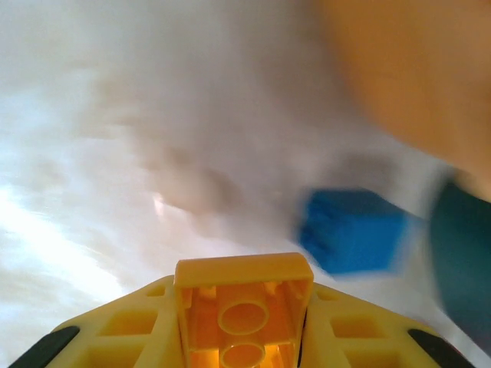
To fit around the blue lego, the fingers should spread 47 mm.
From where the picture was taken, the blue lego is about 128 mm away.
